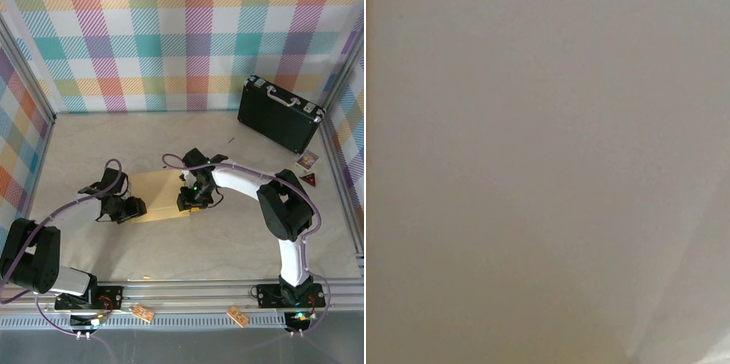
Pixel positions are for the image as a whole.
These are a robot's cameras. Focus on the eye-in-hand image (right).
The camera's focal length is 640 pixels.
- The point at column 659, row 250 closer than 58 mm to the lens?
a: Yes
b: No
- b: No
- Estimate the camera's range to the paper box at pixel column 603, row 100.
a: 157 mm
b: 90 mm
- b: 90 mm
- the depth at the point at column 387, row 293?
a: 147 mm
b: 82 mm
c: 25 mm
d: 45 mm
- b: 82 mm
